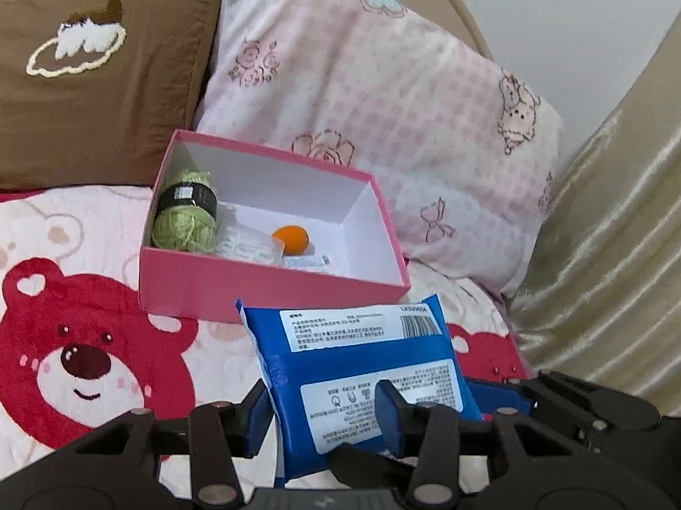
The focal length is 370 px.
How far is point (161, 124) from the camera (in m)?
0.413
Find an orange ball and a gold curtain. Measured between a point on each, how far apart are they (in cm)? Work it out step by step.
Orange ball: pixel (291, 239), depth ≈ 47.7 cm
Gold curtain: pixel (623, 221), depth ≈ 65.3 cm
Offset across the image ≈ 78.3 cm
Depth offset = 65.3 − 47.7 = 17.6 cm
Total distance = √(offset across the image² + depth offset²) = √(78.3² + 17.6²) = 80.3 cm
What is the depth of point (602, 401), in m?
0.143
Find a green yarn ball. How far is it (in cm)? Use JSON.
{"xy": [186, 221], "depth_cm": 37.1}
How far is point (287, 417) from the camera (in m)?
0.136
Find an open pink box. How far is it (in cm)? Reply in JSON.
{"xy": [269, 289], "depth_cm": 36.3}
